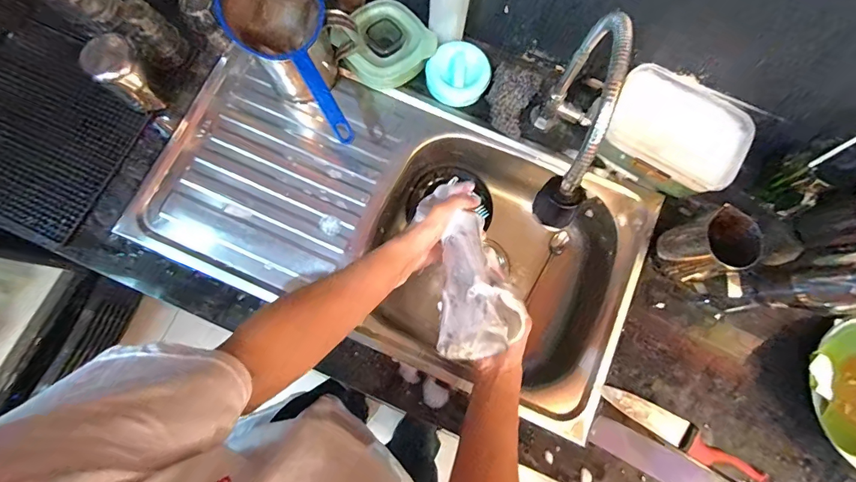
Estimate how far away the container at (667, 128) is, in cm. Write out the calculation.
Edges: (615, 105), (743, 162)
Actual size ≈ 21.7 cm
Size in the image = √((743 - 615)² + (162 - 105)²) = 140 px
Focal length ≈ 420 px
Depth = focal length × actual size / size in the image = 420 × 21.7 / 140 = 65.1 cm
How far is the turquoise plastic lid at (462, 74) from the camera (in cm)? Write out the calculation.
Edges: (458, 40), (458, 107)
Actual size ≈ 11.0 cm
Size in the image = 107 - 40 = 67 px
Depth = focal length × actual size / size in the image = 420 × 11.0 / 67 = 69.0 cm
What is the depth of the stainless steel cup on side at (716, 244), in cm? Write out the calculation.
Edges: (655, 250), (763, 250)
Actual size ≈ 15.1 cm
Size in the image = 763 - 655 = 108 px
Depth = focal length × actual size / size in the image = 420 × 15.1 / 108 = 58.7 cm
